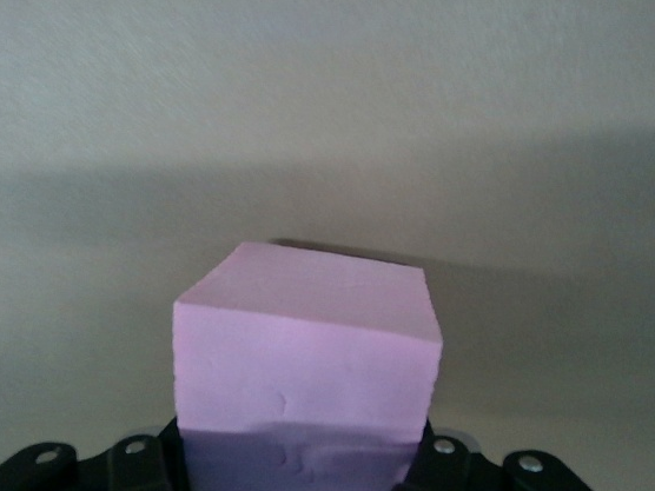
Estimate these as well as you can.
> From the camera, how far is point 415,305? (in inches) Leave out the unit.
4.9
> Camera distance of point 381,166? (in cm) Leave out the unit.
15.8
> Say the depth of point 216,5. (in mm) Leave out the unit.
149
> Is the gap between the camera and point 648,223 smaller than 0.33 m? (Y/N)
Y
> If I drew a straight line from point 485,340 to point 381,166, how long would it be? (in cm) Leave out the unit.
7.8
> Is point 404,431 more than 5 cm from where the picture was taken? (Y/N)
Y
